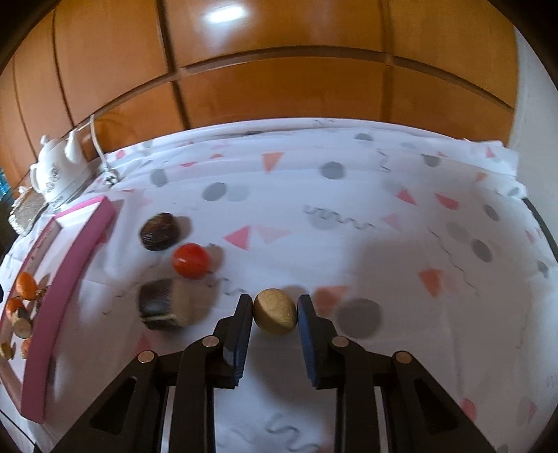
In terms of distance to the camera, between the tan egg-shaped fruit at (x=275, y=315) and the dark round fruit at (x=158, y=231) the larger belongs to the dark round fruit.
distance from the spot at pixel (x=184, y=297) to the dark round fruit at (x=158, y=231) is roughly 3.2 in
In the depth comparison of the spot at pixel (x=382, y=300) and the red tomato at (x=190, y=261), the closer one is the spot at pixel (x=382, y=300).
Comparing how far the spot at pixel (x=292, y=100) and the cloth at (x=348, y=195) are from the camera, the farther is the spot at pixel (x=292, y=100).
Relative to the camera, the spot at pixel (x=430, y=269) sits at a depth of 5.6 in.
The range from the camera to the spot at pixel (x=185, y=72) is 11.1 in.
The estimated distance from the red tomato at (x=190, y=261) to the cloth at (x=348, y=195) is 6.5 in.
